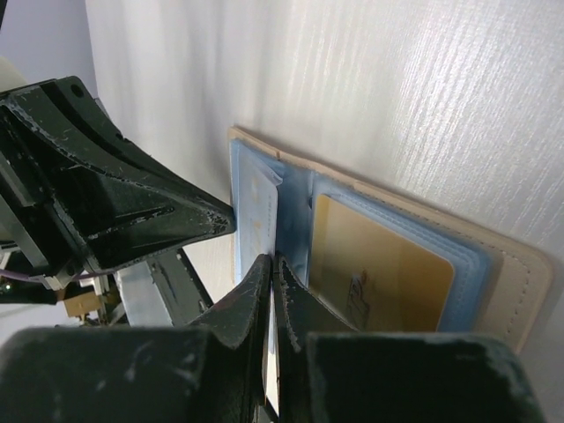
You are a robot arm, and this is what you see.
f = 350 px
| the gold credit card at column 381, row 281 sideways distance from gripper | Right by 3.5 centimeters. |
